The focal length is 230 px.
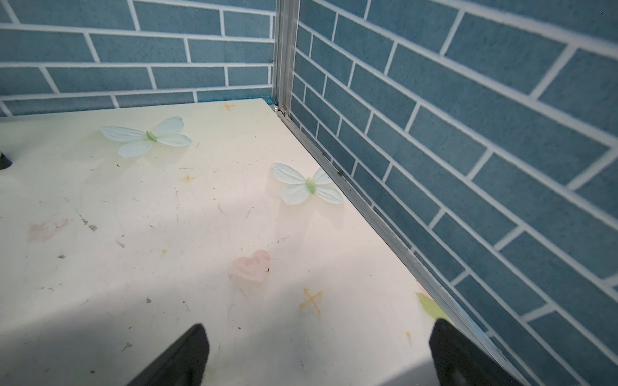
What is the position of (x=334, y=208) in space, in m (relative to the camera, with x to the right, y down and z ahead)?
(0.037, 0.020, 0.309)

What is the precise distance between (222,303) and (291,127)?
13.18 inches

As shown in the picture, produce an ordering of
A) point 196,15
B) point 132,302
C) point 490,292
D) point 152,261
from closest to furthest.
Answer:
point 132,302 → point 152,261 → point 490,292 → point 196,15

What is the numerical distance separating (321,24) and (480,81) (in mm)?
274

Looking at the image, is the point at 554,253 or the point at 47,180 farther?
the point at 47,180

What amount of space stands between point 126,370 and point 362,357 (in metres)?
0.181

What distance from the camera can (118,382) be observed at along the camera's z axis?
0.156m

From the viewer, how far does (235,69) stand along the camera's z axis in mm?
463

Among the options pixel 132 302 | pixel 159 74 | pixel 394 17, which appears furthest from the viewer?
pixel 159 74

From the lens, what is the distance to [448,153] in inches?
10.17

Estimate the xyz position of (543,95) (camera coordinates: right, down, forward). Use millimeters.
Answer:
(195, -76, 185)

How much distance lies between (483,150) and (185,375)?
0.940ft

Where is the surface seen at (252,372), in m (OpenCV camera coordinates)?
(-0.043, 0.131, 0.170)

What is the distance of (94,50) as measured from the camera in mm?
356

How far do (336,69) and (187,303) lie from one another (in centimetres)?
37.0

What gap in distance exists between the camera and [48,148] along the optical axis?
0.973 ft

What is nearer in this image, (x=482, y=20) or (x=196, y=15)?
(x=482, y=20)

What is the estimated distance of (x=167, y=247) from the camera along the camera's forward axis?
0.757 feet

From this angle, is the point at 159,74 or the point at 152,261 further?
the point at 159,74

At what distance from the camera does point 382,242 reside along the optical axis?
0.280 meters

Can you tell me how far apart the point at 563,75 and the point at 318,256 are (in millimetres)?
255

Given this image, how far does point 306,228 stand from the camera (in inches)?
10.88

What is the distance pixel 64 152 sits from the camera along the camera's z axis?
0.968 ft
